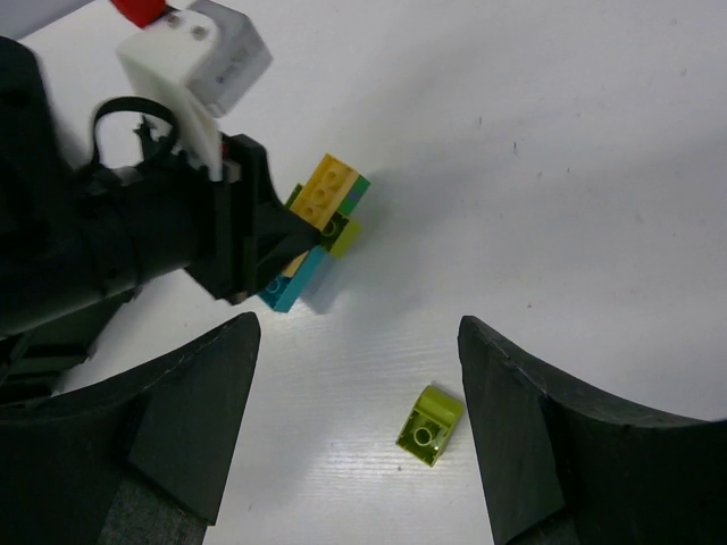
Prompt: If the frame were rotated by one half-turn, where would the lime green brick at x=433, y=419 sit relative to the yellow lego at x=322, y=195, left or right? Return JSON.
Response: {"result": "left"}

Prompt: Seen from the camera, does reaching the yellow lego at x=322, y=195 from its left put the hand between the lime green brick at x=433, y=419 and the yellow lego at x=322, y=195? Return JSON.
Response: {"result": "no"}

